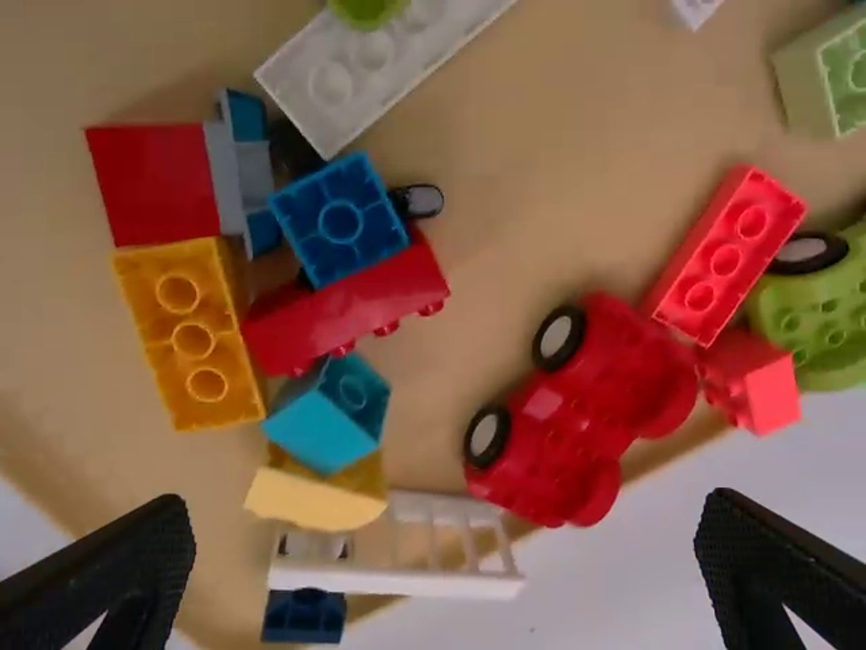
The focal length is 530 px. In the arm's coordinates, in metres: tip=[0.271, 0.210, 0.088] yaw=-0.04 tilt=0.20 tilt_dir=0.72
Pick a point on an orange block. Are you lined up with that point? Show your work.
Orange block: pixel (191, 332)
Spot straight below the gripper: (401, 322)
Error right in the picture ~ -0.073 m
Error up in the picture ~ 0.005 m
Picture right, in the arm's axes = (cos(yaw), sin(yaw)) = (cos(-0.04), sin(-0.04)) = (0.999, -0.040)
Picture up, in the arm's axes = (-sin(yaw), cos(yaw)) = (0.040, 0.999)
Move = error right * picture right + error up * picture up = -0.073 * (0.999, -0.040) + 0.005 * (0.040, 0.999) = (-0.073, 0.008) m
Goal = tip + move = (0.271, 0.210) + (-0.073, 0.008) = (0.198, 0.218) m
Length of the move = sqrt((-0.073)**2 + 0.008**2) = 0.073 m
Lined up (within 0.02 m)? 0.073 >= 0.02, so no
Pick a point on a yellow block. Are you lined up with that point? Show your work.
Yellow block: pixel (314, 500)
Spot straight below the gripper: (401, 322)
Error right in the picture ~ -0.036 m
Error up in the picture ~ -0.056 m
Picture right, in the arm's axes = (cos(yaw), sin(yaw)) = (cos(-0.04), sin(-0.04)) = (0.999, -0.040)
Picture up, in the arm's axes = (-sin(yaw), cos(yaw)) = (0.040, 0.999)
Move = error right * picture right + error up * picture up = -0.036 * (0.999, -0.040) + (-0.056) * (0.040, 0.999) = (-0.038, -0.055) m
Goal = tip + move = (0.271, 0.210) + (-0.038, -0.055) = (0.233, 0.155) m
Length of the move = sqrt((-0.038)**2 + (-0.055)**2) = 0.067 m
Lined up (within 0.02 m)? 0.067 >= 0.02, so no
